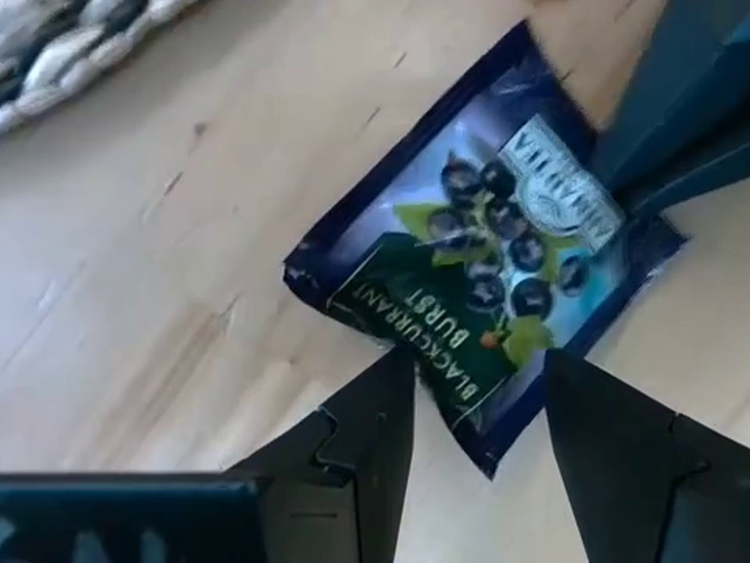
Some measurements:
The gap from the gripper tips to the woven basket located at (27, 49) is around 0.103 meters.
The horizontal and vertical correction to target the dark tea sachet located at (475, 258) is 0.003 meters left and 0.023 meters up.
